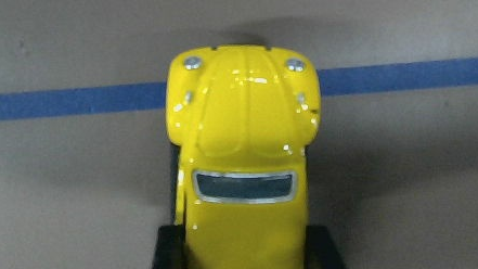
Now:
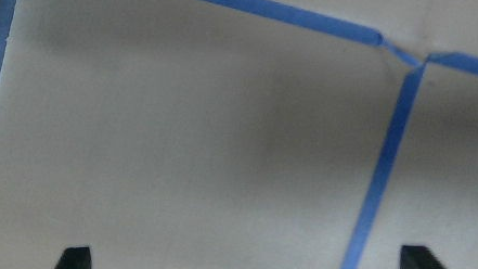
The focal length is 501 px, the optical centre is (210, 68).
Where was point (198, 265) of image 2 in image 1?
out of view
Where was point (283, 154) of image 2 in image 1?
out of view
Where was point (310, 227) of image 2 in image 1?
out of view
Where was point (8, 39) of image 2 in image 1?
out of view
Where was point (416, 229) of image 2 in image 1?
out of view
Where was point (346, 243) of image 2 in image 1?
out of view
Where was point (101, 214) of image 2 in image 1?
out of view
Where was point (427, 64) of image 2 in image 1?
out of view
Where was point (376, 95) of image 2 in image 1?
out of view
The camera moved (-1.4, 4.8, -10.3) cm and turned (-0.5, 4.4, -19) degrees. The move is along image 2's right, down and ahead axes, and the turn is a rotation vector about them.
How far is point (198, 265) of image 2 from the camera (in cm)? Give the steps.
Same point in image 1: out of view, so can't triangulate
Estimated depth ≈ 31.3 cm
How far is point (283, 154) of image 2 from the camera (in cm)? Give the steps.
Same point in image 1: out of view, so can't triangulate
Estimated depth ≈ 30.3 cm
